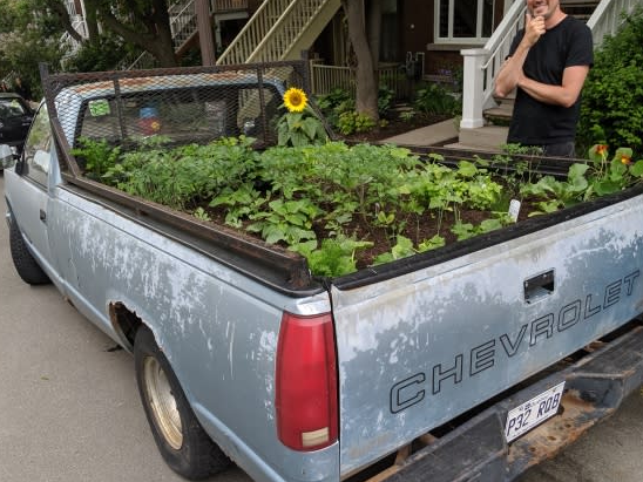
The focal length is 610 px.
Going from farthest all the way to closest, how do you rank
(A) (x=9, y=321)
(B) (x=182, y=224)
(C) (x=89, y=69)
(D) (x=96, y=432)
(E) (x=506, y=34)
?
(C) (x=89, y=69) > (E) (x=506, y=34) > (A) (x=9, y=321) > (D) (x=96, y=432) > (B) (x=182, y=224)

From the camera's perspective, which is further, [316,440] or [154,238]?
[154,238]

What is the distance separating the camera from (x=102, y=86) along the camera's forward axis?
4.03 meters

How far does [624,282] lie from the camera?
256 cm

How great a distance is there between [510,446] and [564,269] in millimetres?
682

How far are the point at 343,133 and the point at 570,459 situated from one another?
28.6 ft

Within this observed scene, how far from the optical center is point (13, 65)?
2069 centimetres

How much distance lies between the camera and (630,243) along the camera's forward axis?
2.52 meters

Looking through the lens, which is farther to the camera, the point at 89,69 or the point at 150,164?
the point at 89,69

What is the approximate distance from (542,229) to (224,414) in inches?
51.6

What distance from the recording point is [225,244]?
204cm

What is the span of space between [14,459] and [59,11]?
18065 millimetres

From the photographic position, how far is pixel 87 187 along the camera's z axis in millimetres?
3212

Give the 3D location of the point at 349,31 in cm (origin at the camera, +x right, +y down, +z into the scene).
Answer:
(47, -356, 1041)

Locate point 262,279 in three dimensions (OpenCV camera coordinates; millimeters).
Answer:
(-181, 119, 1876)

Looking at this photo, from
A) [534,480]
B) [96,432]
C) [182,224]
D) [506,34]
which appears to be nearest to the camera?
[182,224]

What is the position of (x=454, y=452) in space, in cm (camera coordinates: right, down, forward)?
(44, 69, 199)

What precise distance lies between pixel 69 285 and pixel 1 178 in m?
9.24

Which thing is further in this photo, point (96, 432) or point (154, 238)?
point (96, 432)

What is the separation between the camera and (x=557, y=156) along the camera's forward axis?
3.51m

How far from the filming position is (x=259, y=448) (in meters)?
1.98

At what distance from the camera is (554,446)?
2.26 m

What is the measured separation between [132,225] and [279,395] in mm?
1251
